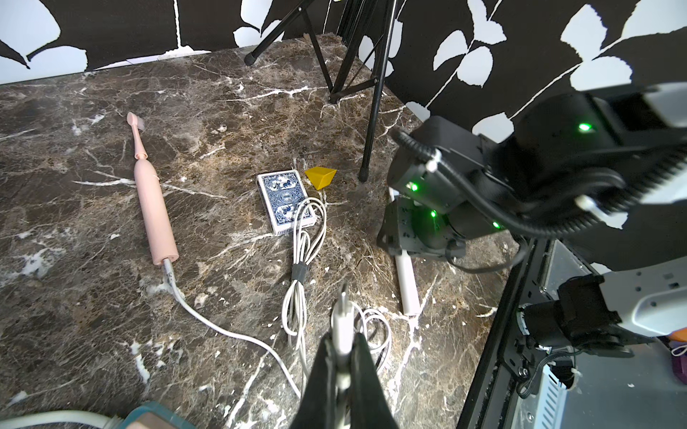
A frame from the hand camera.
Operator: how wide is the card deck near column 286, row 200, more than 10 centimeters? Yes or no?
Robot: No.
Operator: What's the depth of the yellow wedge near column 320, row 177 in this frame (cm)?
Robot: That's 39.6 centimeters.
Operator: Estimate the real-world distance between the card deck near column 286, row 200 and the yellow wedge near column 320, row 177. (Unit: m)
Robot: Somewhere around 0.070 meters.
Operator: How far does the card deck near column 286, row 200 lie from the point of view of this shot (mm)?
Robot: 361 millimeters or so.
